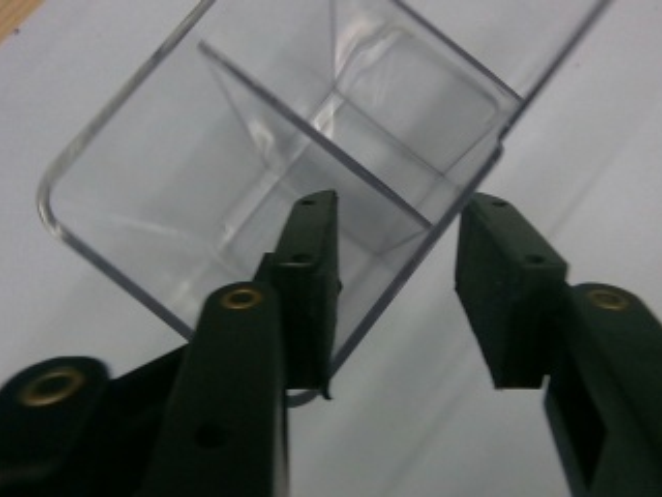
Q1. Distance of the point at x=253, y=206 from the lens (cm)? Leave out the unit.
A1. 19.4

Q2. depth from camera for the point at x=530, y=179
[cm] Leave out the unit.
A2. 18.0

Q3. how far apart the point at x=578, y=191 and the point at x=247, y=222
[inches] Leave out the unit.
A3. 5.4

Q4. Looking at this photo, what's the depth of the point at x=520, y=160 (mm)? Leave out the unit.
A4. 182

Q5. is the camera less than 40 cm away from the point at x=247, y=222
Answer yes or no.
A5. yes

